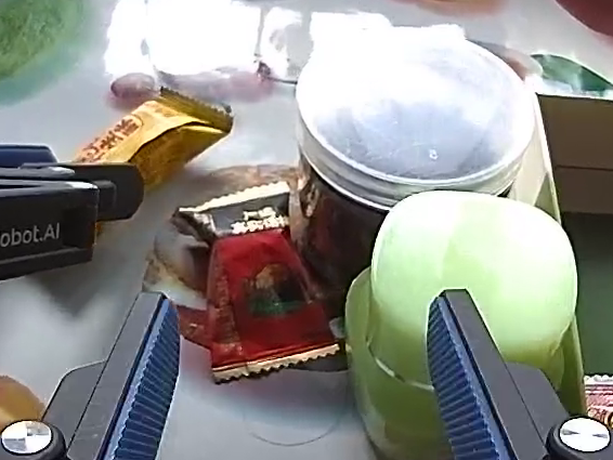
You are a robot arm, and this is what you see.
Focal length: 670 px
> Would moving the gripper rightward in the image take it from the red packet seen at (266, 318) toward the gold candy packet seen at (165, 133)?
No
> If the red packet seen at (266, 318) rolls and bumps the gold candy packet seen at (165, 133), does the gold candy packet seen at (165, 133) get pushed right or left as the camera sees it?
Left
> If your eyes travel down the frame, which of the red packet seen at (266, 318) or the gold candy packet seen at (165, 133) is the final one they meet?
The red packet
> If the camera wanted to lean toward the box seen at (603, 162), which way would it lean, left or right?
Right
